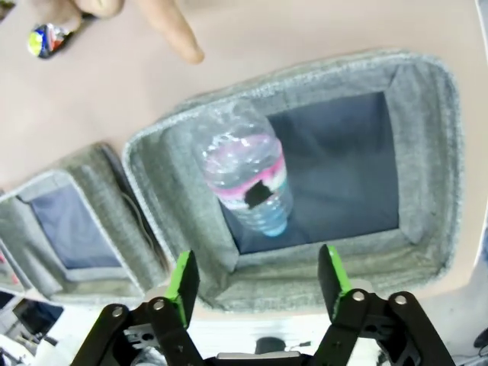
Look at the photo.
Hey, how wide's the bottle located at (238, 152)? 0.061 meters.
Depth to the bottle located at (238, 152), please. 0.194 meters.
